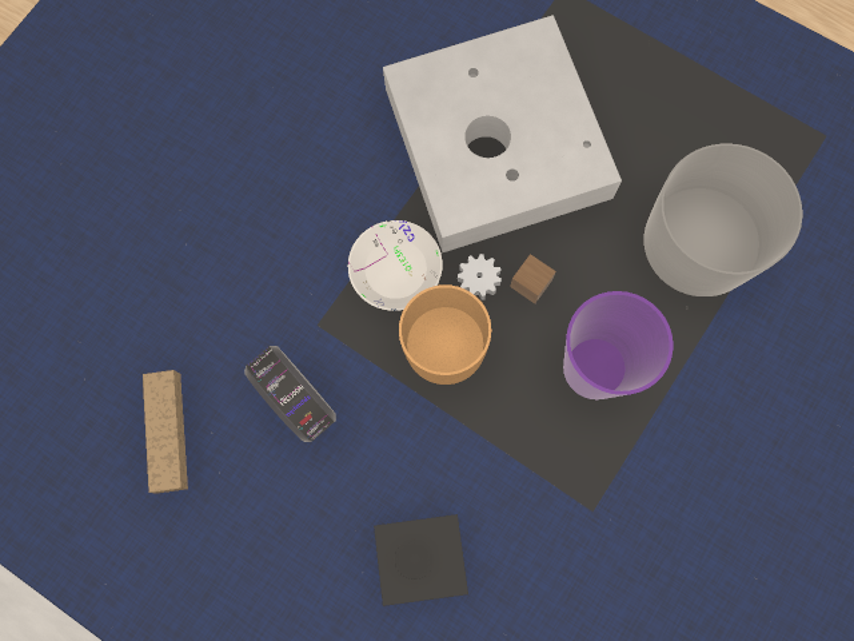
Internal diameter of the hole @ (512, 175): 12 mm
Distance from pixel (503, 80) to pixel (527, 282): 193 mm
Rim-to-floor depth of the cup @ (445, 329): 58 mm
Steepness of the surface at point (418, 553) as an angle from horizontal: 0 degrees
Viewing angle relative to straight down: 14 degrees
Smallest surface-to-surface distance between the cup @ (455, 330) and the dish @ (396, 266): 4 mm
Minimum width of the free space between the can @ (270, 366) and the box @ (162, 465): 71 mm
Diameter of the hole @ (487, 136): 42 mm
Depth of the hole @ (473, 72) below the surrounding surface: 11 mm
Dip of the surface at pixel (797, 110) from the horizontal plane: 0 degrees
